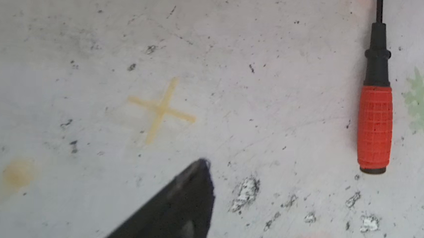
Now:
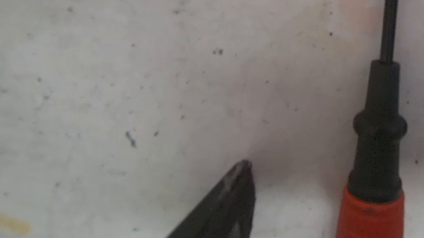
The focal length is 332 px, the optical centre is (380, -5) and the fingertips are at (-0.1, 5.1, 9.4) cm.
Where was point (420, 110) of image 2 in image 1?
[396, 52]
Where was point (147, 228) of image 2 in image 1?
[257, 119]
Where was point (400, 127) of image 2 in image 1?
[387, 53]
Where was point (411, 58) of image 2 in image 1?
[390, 24]
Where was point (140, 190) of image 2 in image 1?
[255, 96]
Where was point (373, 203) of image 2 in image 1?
[378, 89]
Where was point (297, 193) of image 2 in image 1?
[335, 97]
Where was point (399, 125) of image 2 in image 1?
[387, 52]
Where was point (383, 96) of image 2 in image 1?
[380, 39]
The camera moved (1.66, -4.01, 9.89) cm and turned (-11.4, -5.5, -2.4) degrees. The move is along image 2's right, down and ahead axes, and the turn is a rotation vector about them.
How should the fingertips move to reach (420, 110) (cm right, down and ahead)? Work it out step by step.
Same point in image 1: (396, 52)
Lens distortion: small
Without the rotation = (396, 52) rotated by (11.4, 5.5, 2.4) degrees = (427, -13)
Parallax in y = -13 - 110 = -123 px
Pixels from centre = -13 - (-5) = -8 px
Depth = (focal length * move down - pixels from centre * move ahead) / parallax = (332 * (-4.01) - (-8) * 9.89) / (-123) = (-1331.32 - (-79.12)) / (-123) = -1252.2 / (-123) = 10.2 cm
Right of the camera ~ 1.2 cm
Down from the camera ~ 3.3 cm
From the fingertips = (right, down, depth) - fingertips = (1.2, 3.3, 10.2) - (-0.1, 5.1, 9.4) = (1.3, -1.8, 0.8) cm
Between the fingers? maybe
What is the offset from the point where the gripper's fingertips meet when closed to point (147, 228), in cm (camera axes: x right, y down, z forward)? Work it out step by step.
Same point in image 1: (257, 119)
Lens distortion: small
Without the rotation = (257, 119) rotated by (11.4, 5.5, 2.4) degrees = (294, 41)
Parallax in y = 41 - 228 = -187 px
Pixels from centre = 41 - (-5) = 46 px
Depth = (focal length * move down - pixels from centre * move ahead) / parallax = (332 * (-4.01) - 46 * 9.89) / (-187) = (-1331.32 - 454.94) / (-187) = -1786.26 / (-187) = 9.6 cm
Right of the camera ~ -6.8 cm
Down from the camera ~ 6.4 cm
From the fingertips = (right, down, depth) - fingertips = (-6.8, 6.4, 9.6) - (-0.1, 5.1, 9.4) = (-6.7, 1.3, 0.2) cm
Between the fingers? no
